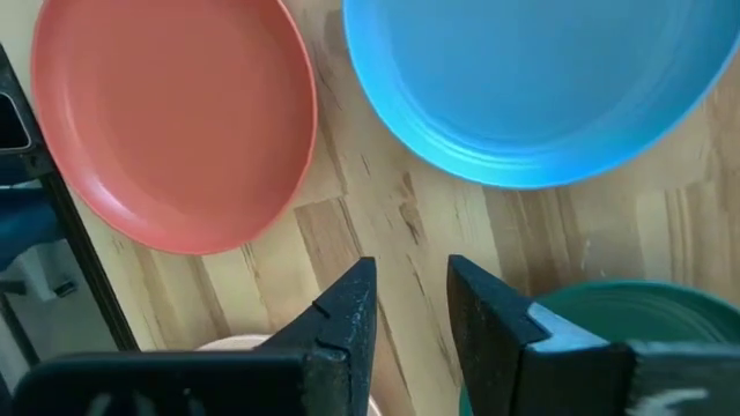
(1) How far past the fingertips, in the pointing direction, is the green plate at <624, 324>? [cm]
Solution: 11 centimeters
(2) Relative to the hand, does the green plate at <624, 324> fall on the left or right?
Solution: Right
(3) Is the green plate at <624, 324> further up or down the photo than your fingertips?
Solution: Down
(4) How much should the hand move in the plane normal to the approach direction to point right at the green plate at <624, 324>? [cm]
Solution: Right by 16 centimeters, then down by 10 centimeters
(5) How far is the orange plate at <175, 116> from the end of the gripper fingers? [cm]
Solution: 23 centimeters
